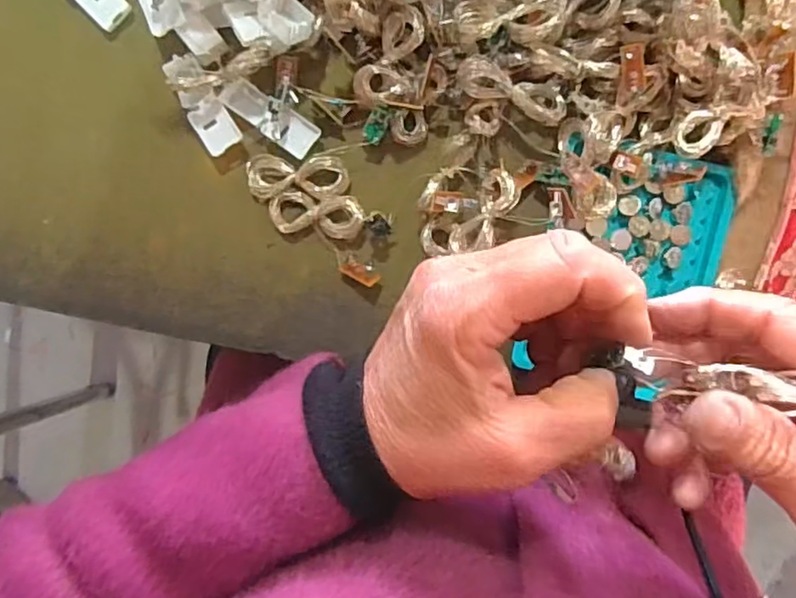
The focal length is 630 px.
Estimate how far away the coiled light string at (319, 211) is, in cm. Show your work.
Opposite edges: (264, 152), (375, 289)
Real span ≈ 9.4 cm
Apparent span = √((375 - 264)² + (289 - 152)²) = 176 px
Distance from the camera = focal length × real span / apparent span = 630 × 9.4 / 176 = 33.6 cm
